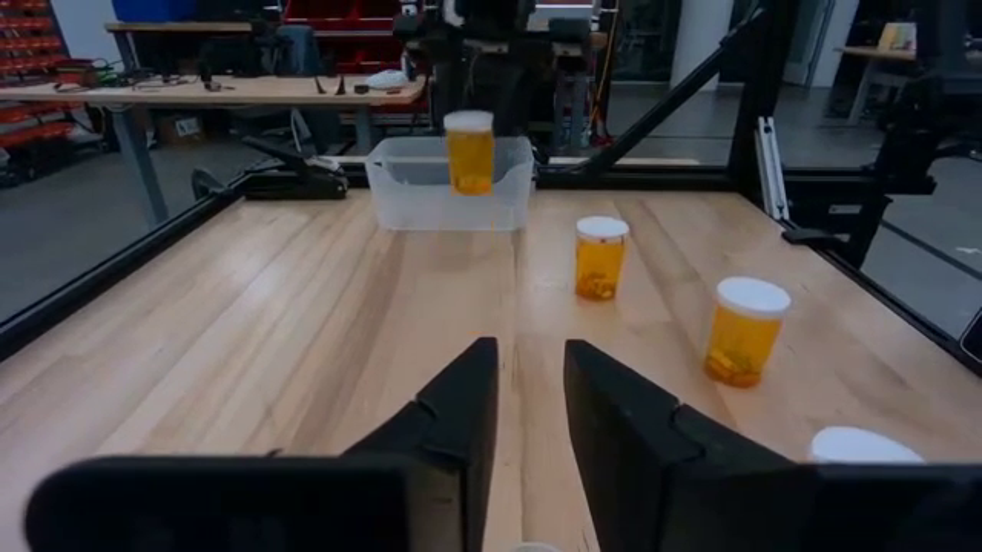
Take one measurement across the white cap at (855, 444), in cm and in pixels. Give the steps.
Actual span ≈ 3.9 cm
Endpoints: (812, 444), (904, 444)
Span in the image = 904 - 812 = 92 px
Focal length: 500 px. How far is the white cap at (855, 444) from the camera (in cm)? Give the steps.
Depth = focal length · actual span / span in the image = 500 · 3.9 / 92 = 21.2 cm
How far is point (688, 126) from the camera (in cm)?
367.5
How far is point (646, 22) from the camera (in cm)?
462.6
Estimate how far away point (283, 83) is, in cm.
238.1
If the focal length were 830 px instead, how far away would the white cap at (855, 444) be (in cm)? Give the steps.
Depth = focal length · actual span / span in the image = 830 · 3.9 / 92 = 35.2 cm
